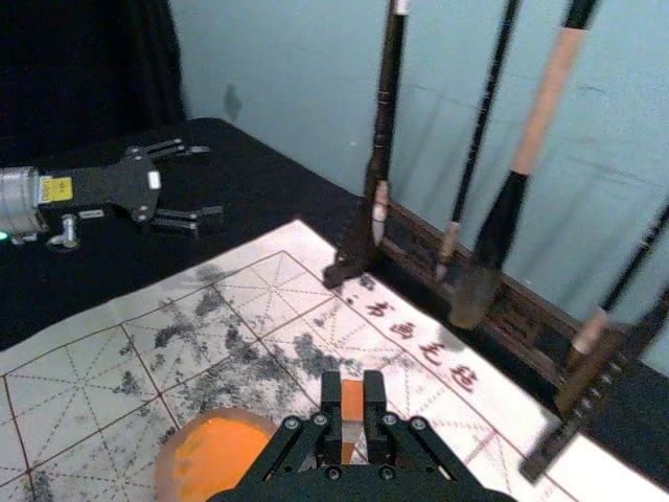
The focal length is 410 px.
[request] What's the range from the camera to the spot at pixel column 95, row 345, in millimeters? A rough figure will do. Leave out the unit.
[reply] 386
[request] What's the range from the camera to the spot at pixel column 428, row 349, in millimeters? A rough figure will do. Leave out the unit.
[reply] 388
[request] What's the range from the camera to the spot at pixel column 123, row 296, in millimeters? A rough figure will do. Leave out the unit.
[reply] 439
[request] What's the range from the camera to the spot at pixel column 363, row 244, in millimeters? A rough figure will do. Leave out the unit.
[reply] 446
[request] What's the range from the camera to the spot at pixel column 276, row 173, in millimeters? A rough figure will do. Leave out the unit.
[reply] 664
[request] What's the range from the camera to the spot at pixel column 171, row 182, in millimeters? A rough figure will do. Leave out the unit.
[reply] 633
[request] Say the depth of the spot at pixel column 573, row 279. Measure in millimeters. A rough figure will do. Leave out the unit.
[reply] 409
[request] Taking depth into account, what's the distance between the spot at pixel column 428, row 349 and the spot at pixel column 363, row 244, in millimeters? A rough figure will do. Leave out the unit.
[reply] 129
